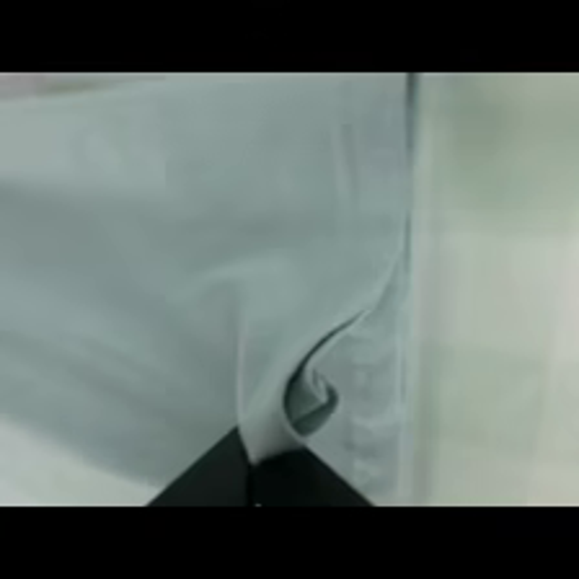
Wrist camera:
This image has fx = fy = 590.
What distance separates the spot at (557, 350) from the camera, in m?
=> 0.195 m
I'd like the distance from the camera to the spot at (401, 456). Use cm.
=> 24.5 cm
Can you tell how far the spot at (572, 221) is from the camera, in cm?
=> 17.7 cm
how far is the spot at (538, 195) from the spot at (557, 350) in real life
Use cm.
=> 5.2 cm
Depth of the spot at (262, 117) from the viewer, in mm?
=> 211 mm
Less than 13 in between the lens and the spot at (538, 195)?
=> Yes
